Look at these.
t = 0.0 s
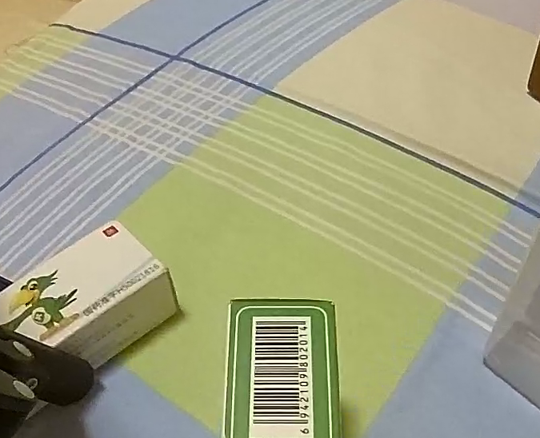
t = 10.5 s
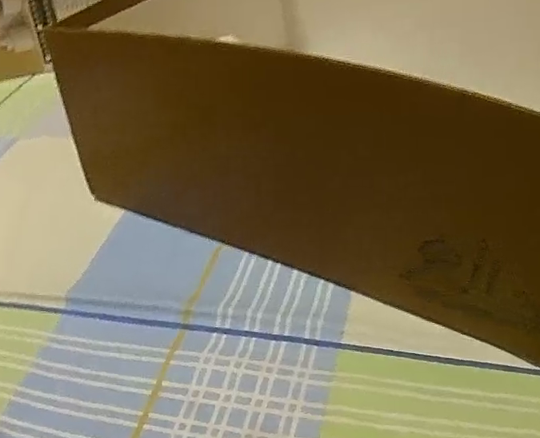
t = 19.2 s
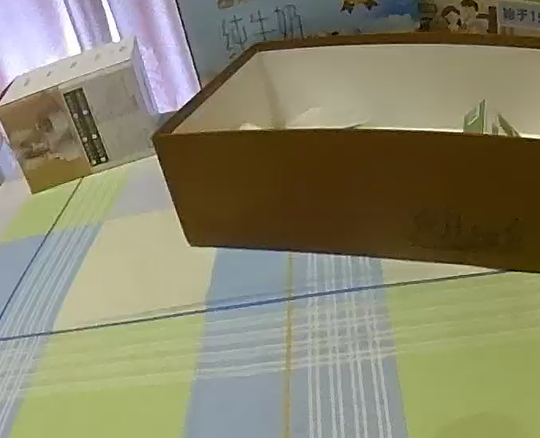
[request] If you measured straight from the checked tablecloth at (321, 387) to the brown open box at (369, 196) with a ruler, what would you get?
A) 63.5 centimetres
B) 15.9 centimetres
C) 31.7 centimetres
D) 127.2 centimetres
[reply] B
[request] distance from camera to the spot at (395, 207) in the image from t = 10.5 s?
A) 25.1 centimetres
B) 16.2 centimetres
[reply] A
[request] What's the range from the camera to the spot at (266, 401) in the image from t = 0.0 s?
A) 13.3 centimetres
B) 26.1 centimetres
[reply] A
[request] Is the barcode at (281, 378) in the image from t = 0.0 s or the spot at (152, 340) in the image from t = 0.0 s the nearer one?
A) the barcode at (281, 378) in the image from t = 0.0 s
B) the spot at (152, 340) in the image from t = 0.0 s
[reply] A
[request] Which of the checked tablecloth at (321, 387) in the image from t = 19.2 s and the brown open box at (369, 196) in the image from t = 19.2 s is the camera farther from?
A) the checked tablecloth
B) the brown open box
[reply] B
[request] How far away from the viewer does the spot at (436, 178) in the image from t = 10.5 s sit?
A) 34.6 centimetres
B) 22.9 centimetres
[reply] B
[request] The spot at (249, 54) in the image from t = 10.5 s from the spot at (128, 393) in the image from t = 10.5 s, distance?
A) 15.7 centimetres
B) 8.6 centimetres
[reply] A
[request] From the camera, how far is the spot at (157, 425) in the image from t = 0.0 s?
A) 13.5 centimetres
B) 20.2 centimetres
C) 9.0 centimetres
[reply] B
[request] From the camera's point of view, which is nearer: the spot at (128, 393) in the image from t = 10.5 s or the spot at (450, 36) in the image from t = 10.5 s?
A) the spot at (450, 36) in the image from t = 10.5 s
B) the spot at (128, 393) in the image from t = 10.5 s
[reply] B
